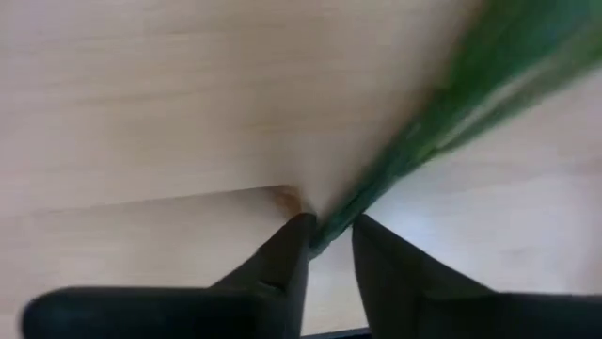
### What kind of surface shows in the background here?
It is a pale, light beige surface with faint streaks, like light wood.

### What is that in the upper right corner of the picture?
A blurry green, stem-like object

### Give me the depth of the blurred green stem at (442, 123).
The blurred green stem at (442, 123) sits about 8.4 cm away.

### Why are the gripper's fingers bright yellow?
The gripper's fingers are actually black, not yellow.

